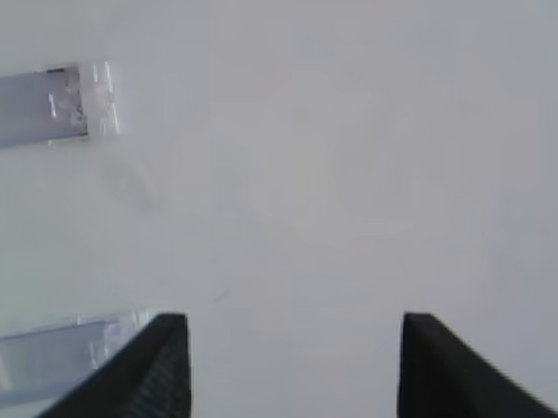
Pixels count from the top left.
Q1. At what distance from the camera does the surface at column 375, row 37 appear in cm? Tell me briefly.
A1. Close to 32.4 cm.

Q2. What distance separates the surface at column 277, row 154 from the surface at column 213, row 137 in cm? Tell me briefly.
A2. I'd say 3.4 cm.

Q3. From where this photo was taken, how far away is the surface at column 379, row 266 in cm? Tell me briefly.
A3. It's roughly 32.3 cm from the lens.

